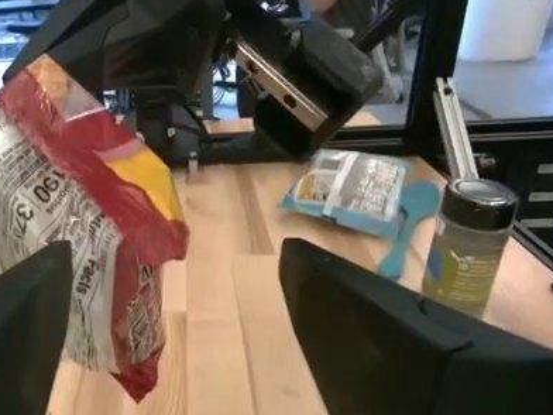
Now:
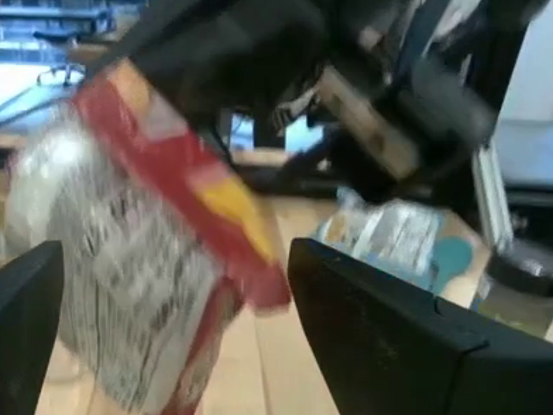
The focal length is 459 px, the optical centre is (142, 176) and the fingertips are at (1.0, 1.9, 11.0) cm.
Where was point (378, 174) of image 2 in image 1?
[303, 133]
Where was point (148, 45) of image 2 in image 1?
[64, 36]
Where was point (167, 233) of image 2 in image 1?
[83, 205]
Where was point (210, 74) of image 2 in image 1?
[125, 56]
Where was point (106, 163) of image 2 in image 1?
[28, 149]
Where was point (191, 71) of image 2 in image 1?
[107, 56]
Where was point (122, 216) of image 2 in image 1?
[46, 195]
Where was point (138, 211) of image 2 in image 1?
[59, 188]
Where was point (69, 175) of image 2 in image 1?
out of view
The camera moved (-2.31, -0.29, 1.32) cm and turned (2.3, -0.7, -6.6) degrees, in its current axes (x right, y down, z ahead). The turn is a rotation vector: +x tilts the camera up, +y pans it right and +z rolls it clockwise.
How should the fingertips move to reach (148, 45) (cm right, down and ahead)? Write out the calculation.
Match in image 1: (64, 36)
Lens distortion: small
Without the rotation = (64, 36) rotated by (-2.3, 0.7, 6.6) degrees = (86, 49)
Disparity in x = 86 - 148 = -62 px
Pixels from centre = 86 - 142 = -56 px
Depth = (focal length * move right - pixels from centre * move ahead) / disparity = (459 * (-2.31) - (-56) * 1.32) / (-62) = (-1060.29 - (-73.92)) / (-62) = -986.37 / (-62) = 15.9 cm
Right of the camera = (x - centre x) * depth / focal length = (148 - 142) * 15.9 / 459 = 0.2 cm
Down from the camera = (y - centre y) * depth / focal length = (45 - 176) * 15.9 / 459 = -4.5 cm
From the fingertips = (right, down, depth) - fingertips = (0.2, -4.5, 15.9) - (1.0, 1.9, 11.0) = (-0.8, -6.4, 4.9) cm
Would the fingertips close on that exact spot? no
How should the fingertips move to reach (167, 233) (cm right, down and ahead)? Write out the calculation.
Match in image 1: (83, 205)
Lens distortion: small
Without the rotation = (83, 205) rotated by (-2.3, 0.7, 6.6) degrees = (85, 217)
Disparity in x = 85 - 167 = -82 px
Pixels from centre = 85 - 142 = -57 px
Depth = (focal length * move right - pixels from centre * move ahead) / disparity = (459 * (-2.31) - (-57) * 1.32) / (-82) = (-1060.29 - (-75.24)) / (-82) = -985.05 / (-82) = 12.0 cm
Right of the camera = (x - centre x) * depth / focal length = (167 - 142) * 12.0 / 459 = 0.7 cm
Down from the camera = (y - centre y) * depth / focal length = (233 - 176) * 12.0 / 459 = 1.5 cm
From the fingertips = (right, down, depth) - fingertips = (0.7, 1.5, 12.0) - (1.0, 1.9, 11.0) = (-0.3, -0.4, 1.0) cm
Would the fingertips close on that exact spot? maybe
